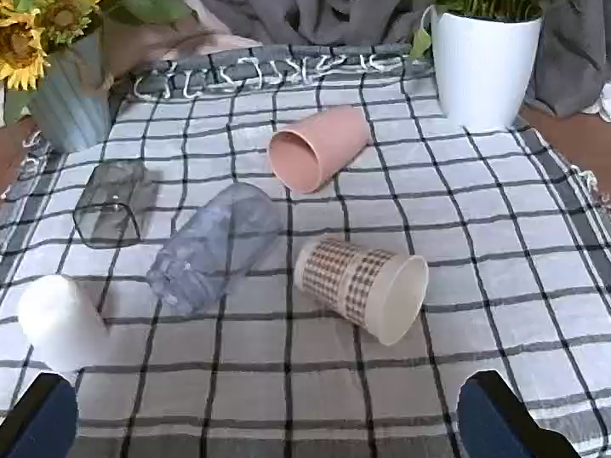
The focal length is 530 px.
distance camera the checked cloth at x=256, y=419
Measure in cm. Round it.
37 cm.
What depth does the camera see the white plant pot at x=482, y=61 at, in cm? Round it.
55 cm.
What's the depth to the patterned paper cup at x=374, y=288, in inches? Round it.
15 in.
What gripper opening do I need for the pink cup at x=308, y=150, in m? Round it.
0.07 m.
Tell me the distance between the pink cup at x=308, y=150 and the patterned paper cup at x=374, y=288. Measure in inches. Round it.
9 in.
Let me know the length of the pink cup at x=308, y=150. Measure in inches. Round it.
5 in.
